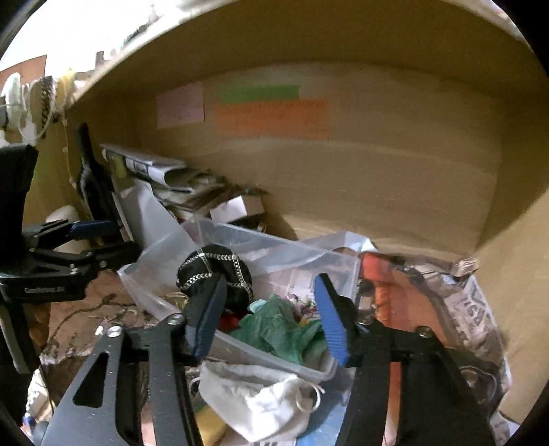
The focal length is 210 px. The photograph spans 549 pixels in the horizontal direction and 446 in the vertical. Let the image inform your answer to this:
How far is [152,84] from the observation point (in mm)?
288

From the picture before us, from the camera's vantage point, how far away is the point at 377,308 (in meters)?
0.26

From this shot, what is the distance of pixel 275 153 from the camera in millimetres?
349

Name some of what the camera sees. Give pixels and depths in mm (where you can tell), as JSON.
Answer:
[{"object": "clear plastic bin", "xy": [275, 249]}, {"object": "green knitted cloth", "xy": [278, 329], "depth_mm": 179}, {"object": "white drawstring bag", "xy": [261, 401], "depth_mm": 118}]

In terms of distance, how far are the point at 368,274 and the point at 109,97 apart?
612mm

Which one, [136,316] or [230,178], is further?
[230,178]

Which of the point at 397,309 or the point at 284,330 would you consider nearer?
the point at 284,330

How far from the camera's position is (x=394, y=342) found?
0.207ft

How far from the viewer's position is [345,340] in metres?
0.07

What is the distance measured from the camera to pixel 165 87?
34.3 cm

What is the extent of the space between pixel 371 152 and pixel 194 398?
0.39 meters

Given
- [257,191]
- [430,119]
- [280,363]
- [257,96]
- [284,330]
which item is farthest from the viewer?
[257,191]

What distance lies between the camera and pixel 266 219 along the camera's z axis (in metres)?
0.42

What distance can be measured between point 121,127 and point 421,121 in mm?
622

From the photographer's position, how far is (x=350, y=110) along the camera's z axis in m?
0.27

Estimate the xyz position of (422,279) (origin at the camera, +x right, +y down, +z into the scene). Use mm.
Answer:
(280, 97, 305)

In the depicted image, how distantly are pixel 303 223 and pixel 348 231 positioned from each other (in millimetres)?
87

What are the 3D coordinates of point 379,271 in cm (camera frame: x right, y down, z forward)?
(19.2, 7.8, 33.0)
